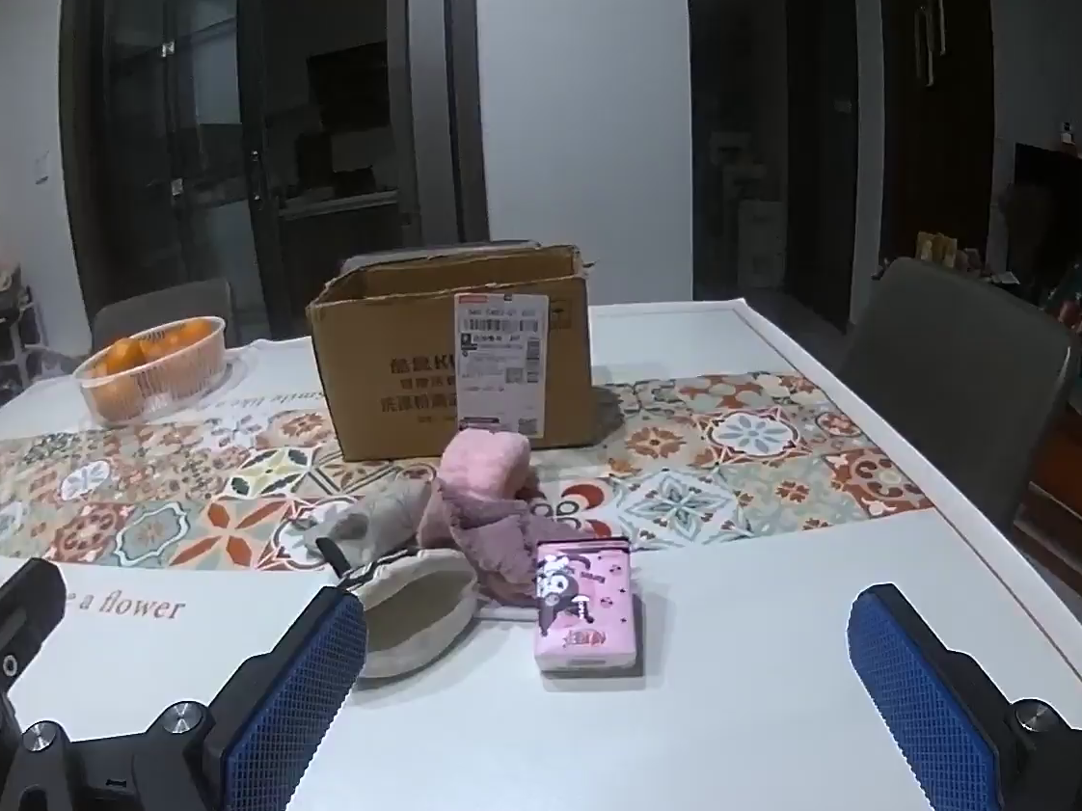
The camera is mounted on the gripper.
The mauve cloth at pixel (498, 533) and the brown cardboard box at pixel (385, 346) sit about 204mm from each other.
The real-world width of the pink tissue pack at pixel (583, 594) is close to 50mm.
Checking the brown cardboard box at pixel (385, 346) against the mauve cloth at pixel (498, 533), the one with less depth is the mauve cloth.
